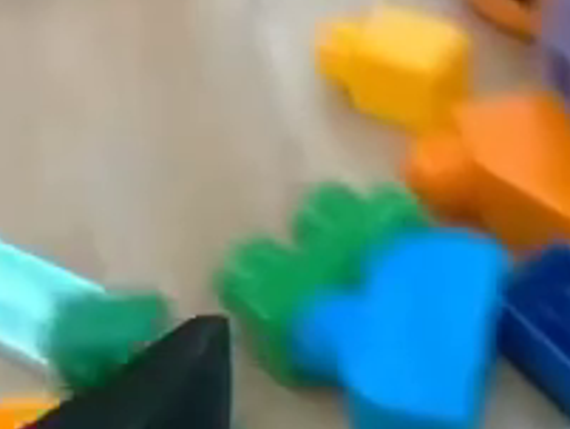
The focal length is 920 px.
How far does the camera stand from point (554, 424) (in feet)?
0.85

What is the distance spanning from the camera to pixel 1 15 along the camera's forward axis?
1.442ft

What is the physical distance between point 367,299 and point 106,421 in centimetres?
18.3

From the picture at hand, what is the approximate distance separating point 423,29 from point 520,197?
9.0 centimetres

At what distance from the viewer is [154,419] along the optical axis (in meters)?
0.08

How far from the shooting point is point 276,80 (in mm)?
383

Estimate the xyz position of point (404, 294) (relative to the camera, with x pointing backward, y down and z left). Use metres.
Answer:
(-0.257, 0.022, -0.034)

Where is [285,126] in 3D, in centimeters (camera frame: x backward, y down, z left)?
(-36.2, -3.5, -0.1)

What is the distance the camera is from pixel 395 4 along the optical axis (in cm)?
41.3

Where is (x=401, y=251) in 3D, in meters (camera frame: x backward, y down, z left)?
(-0.268, 0.011, -0.035)

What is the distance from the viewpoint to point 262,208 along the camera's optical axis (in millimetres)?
332

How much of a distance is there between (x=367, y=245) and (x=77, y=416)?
196 mm

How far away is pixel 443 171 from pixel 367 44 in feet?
0.23

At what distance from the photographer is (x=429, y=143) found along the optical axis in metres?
0.31

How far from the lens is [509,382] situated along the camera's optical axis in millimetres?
269

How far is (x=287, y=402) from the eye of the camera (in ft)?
0.91

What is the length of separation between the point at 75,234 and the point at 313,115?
10.2 cm

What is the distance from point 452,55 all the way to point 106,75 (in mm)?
151
